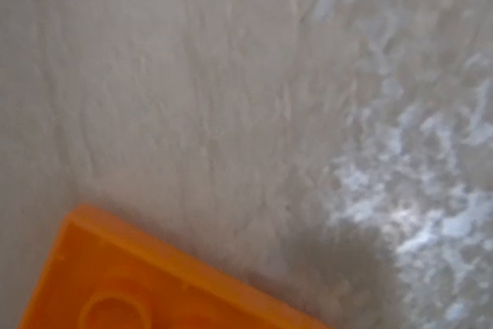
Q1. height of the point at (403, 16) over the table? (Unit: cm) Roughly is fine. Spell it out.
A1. Zero centimetres

